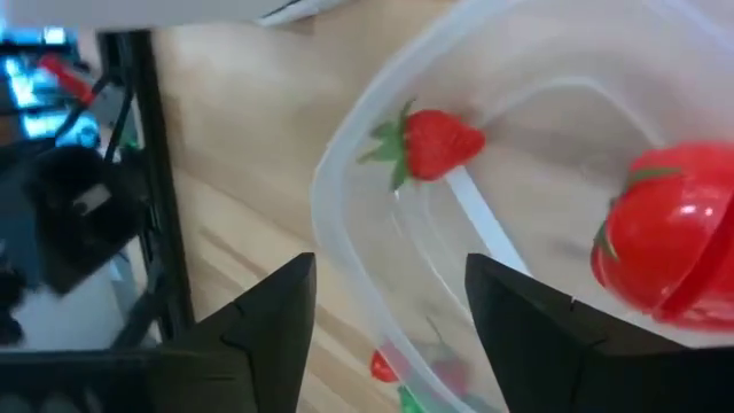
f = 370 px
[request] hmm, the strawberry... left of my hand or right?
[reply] right
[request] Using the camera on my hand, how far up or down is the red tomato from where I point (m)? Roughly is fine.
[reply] up 0.01
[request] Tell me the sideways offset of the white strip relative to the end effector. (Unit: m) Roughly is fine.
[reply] right 0.05
